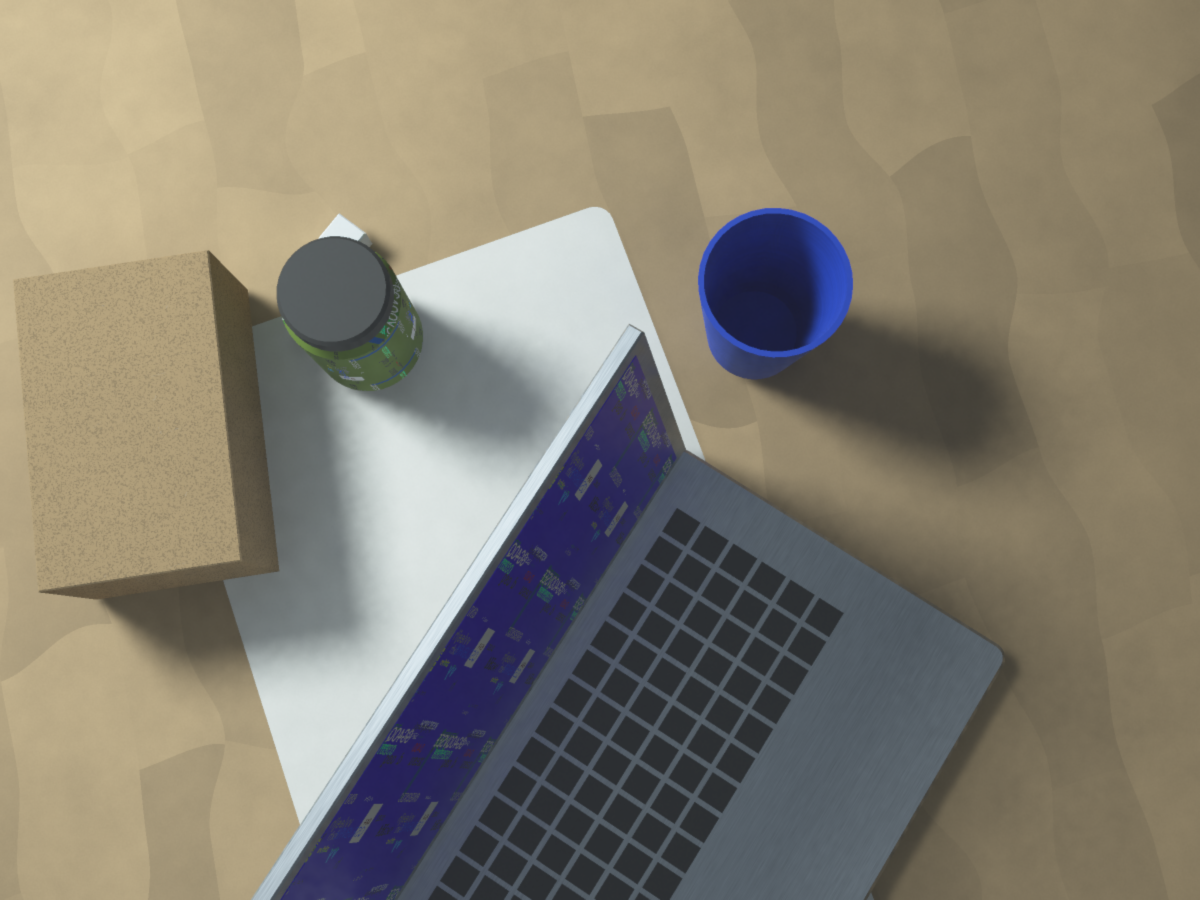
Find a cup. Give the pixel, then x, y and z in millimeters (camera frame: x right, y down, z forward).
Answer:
(772, 290), at (102, -94, 762)

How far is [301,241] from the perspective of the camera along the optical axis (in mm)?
781

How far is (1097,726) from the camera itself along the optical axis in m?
0.729

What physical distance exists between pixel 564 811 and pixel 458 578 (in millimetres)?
144

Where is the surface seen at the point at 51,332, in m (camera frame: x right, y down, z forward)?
(-0.295, -0.063, 0.693)

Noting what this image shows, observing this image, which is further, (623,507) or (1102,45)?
(1102,45)

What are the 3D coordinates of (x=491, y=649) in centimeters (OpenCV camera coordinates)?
(-5.1, 9.4, 60.5)

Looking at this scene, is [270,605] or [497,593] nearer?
[497,593]

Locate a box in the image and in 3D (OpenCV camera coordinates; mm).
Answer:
(143,427), at (-242, -12, 684)

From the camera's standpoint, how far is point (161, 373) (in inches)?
27.12

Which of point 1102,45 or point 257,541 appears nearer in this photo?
point 257,541

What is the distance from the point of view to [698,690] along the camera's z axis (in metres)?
0.722

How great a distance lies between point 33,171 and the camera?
0.791 meters

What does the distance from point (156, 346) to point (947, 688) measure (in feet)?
1.548

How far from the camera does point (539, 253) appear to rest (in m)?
0.778

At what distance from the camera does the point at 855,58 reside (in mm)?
797

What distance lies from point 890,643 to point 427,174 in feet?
1.281

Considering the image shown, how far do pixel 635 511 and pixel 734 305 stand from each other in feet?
0.472

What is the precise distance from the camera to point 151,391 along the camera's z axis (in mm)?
687
